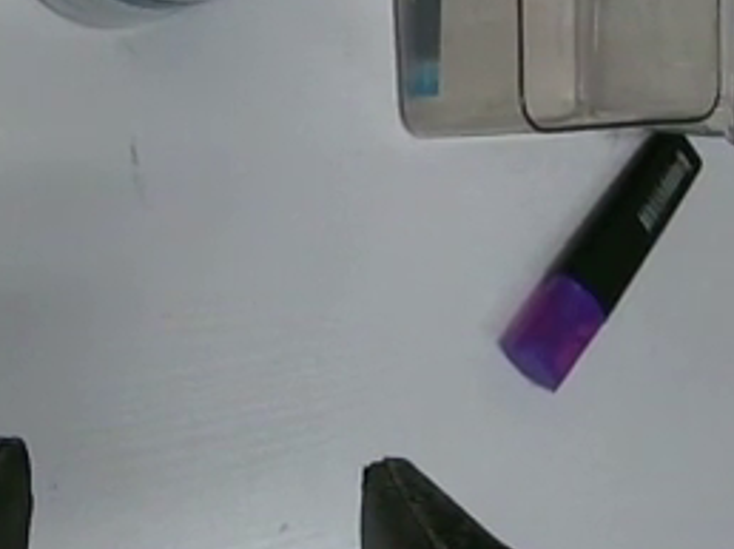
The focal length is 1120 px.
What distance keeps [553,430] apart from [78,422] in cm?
18.0

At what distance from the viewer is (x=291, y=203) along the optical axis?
0.35m

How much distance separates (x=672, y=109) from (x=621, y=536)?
0.17m

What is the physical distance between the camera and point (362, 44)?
35.8cm

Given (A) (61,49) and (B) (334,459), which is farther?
(B) (334,459)

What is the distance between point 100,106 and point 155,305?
0.194 feet

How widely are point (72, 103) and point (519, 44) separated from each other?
125mm

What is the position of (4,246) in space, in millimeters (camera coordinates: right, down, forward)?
(-100, -8, 299)

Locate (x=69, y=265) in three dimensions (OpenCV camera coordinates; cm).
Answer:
(-8.4, -0.2, 31.0)

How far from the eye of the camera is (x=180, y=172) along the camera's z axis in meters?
0.33

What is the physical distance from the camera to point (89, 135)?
0.31 meters

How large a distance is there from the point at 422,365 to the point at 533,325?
42 millimetres

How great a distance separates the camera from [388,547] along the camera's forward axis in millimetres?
115

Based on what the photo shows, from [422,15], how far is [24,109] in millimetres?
131

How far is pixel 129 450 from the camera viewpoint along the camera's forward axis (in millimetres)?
323

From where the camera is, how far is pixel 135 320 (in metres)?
0.32

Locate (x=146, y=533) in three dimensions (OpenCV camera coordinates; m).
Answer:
(-0.066, 0.078, 0.328)

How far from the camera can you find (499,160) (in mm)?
391

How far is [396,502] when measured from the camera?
0.12 metres
